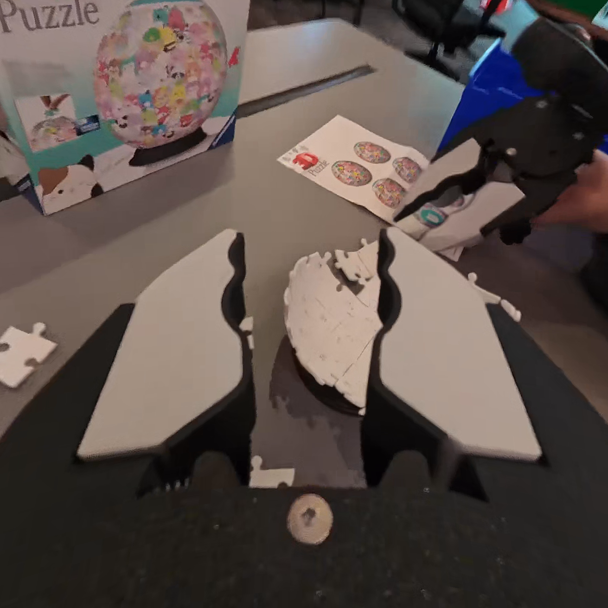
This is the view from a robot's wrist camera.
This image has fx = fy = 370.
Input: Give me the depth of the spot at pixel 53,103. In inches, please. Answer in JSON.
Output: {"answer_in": 8.7}
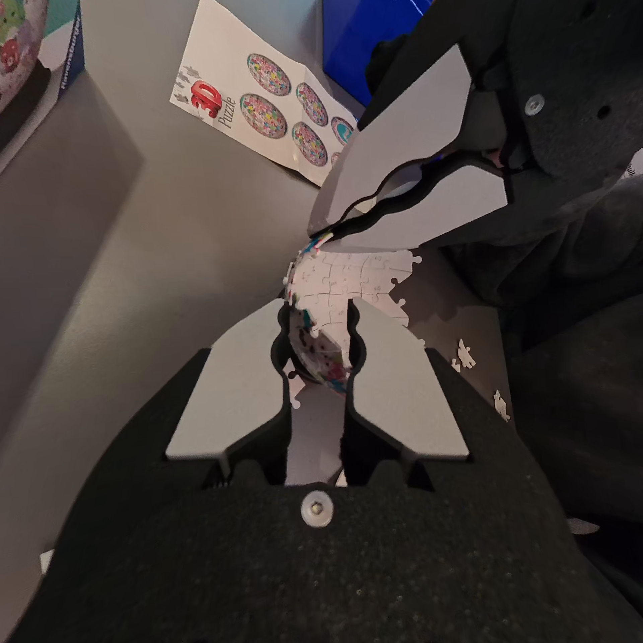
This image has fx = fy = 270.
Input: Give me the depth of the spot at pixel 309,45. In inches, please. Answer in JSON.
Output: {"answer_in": 12.8}
